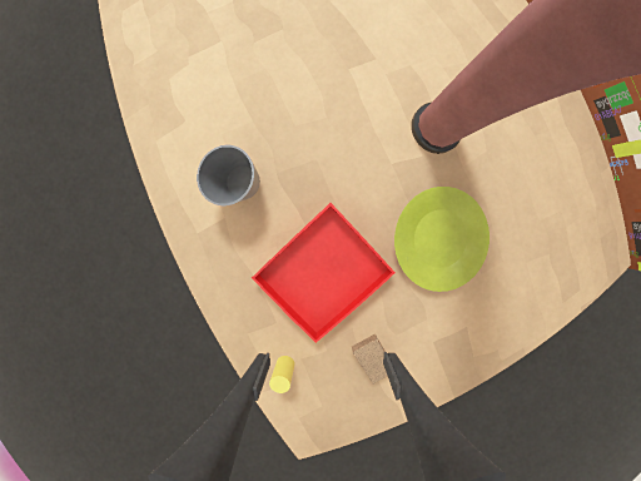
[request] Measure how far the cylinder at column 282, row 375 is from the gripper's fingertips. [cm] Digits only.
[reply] 31.5
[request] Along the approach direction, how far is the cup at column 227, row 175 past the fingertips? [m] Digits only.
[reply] 0.327
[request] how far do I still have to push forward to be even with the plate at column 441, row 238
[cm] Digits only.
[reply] 32.5
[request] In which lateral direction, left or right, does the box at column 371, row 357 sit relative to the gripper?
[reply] right
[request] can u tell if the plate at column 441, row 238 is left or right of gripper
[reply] right
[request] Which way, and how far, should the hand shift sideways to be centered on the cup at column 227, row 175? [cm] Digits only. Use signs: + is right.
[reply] -16.6
